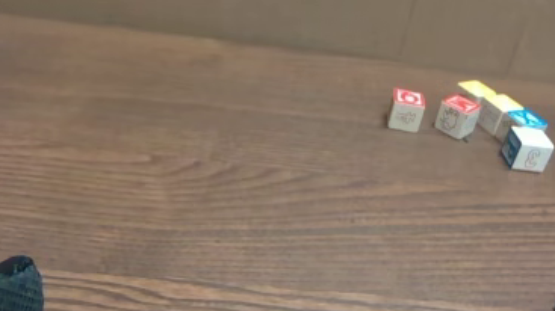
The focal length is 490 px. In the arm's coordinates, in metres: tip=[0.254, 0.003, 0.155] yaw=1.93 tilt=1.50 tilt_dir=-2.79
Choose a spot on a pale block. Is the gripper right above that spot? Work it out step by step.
Pale block: at (527, 147)
Where the gripper would land: below the image
Offset right in the image ≈ 0.231 m
Offset up in the image ≈ 0.298 m
Image right, in the arm's axes = (cos(yaw), sin(yaw)) = (cos(1.93), sin(1.93)) = (-0.352, 0.936)
Image up, in the arm's axes = (-sin(yaw), cos(yaw)) = (-0.936, -0.352)
Move = offset right · image right + offset up · image up = 0.231 · (-0.352, 0.936) + 0.298 · (-0.936, -0.352) = (-0.360, 0.111) m
Target = tip + move = (0.254, 0.003) + (-0.360, 0.111) = (-0.106, 0.114) m
Distance to move = √((-0.360)² + 0.111²) = 0.377 m
Lined up (within 0.02 m)? 0.377 ≥ 0.02, so no
